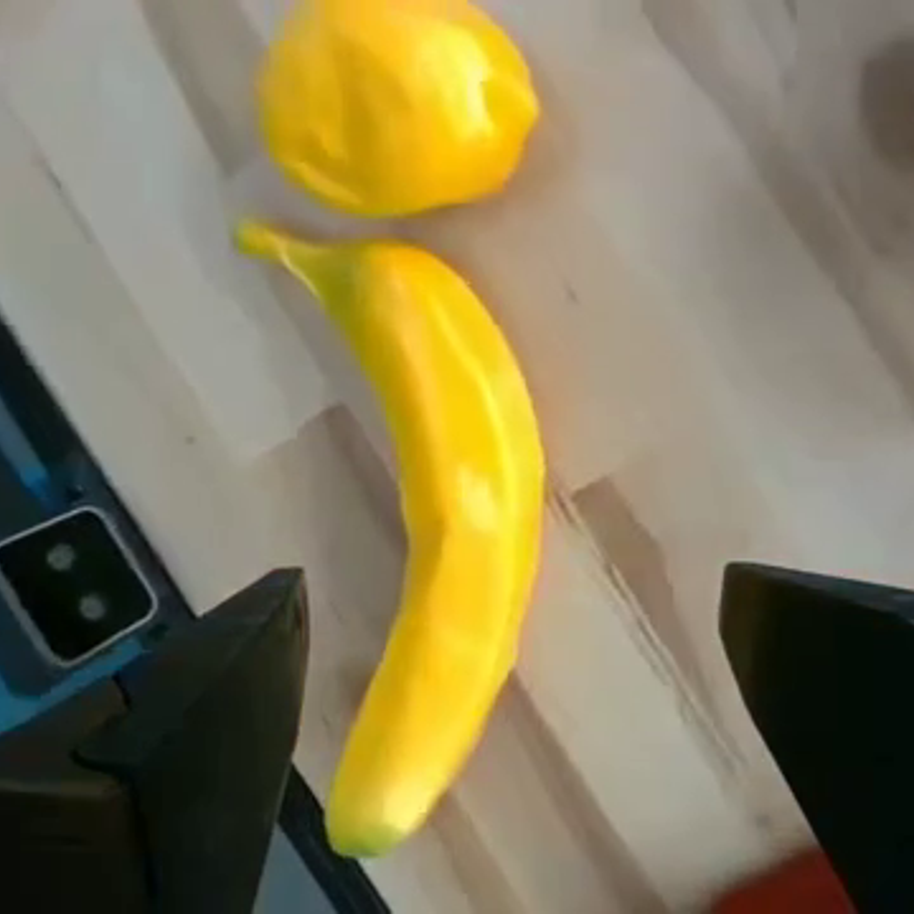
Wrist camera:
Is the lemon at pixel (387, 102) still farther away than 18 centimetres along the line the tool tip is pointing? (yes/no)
No
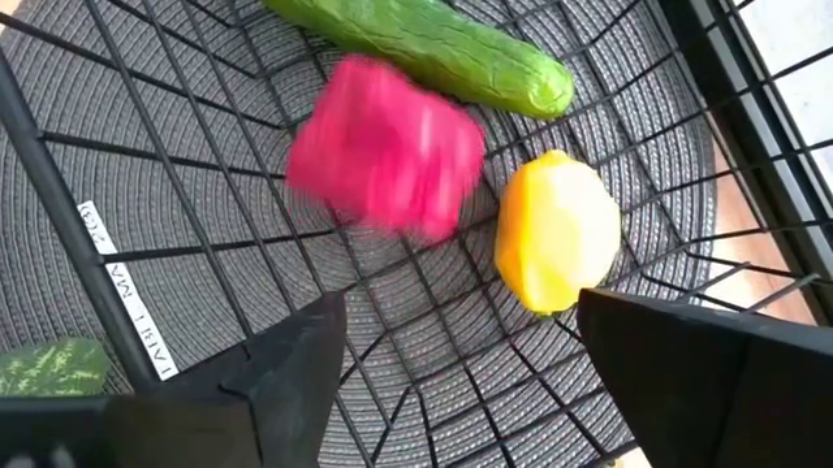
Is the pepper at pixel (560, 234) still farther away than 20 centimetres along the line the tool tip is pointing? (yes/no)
No
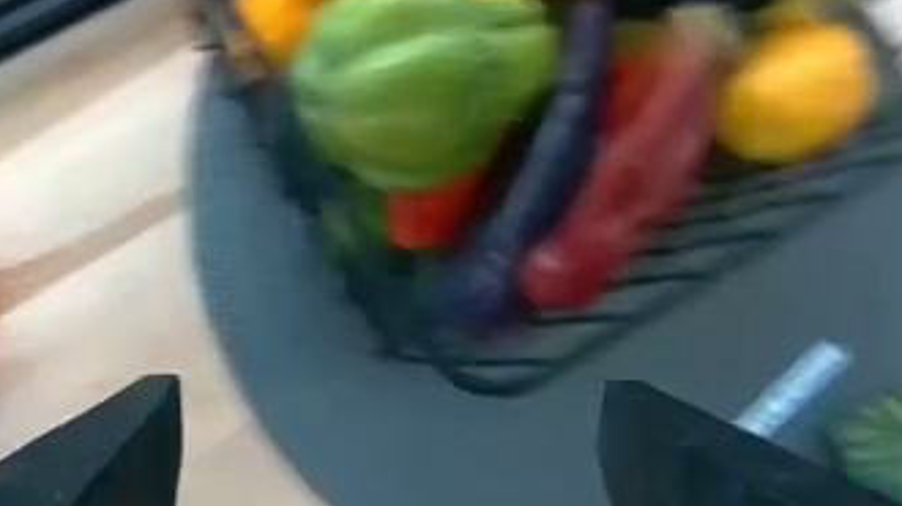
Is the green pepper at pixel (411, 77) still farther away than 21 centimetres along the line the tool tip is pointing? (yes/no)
No
